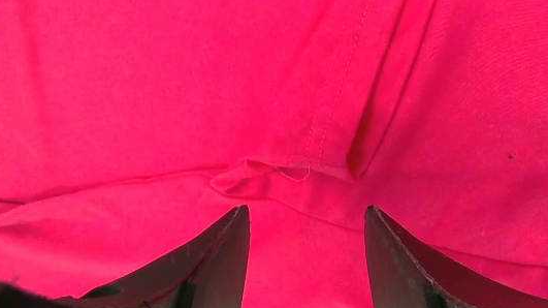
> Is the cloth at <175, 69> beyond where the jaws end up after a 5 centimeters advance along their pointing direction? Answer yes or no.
Yes.
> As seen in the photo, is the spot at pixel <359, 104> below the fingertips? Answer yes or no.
No.
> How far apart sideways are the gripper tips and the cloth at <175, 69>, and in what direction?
Left: 7.0 centimeters.
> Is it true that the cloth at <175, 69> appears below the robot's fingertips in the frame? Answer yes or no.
No.
